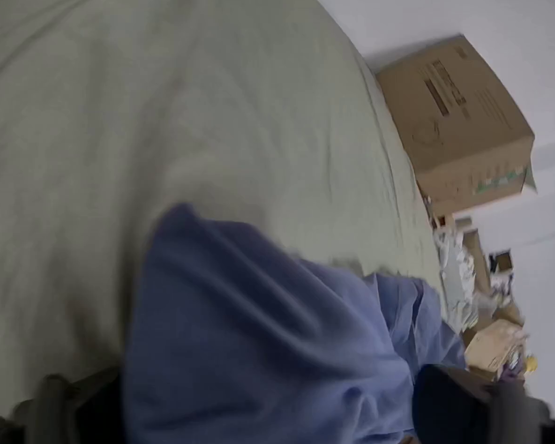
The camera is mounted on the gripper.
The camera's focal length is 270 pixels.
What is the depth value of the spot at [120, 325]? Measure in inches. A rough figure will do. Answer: 3 in
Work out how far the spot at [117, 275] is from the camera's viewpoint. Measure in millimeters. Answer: 89 mm
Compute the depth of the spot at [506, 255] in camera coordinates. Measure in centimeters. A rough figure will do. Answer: 223 cm
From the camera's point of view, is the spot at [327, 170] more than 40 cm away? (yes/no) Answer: no
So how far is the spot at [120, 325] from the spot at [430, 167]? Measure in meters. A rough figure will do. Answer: 0.98 m
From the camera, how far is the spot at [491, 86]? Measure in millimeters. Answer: 710 mm
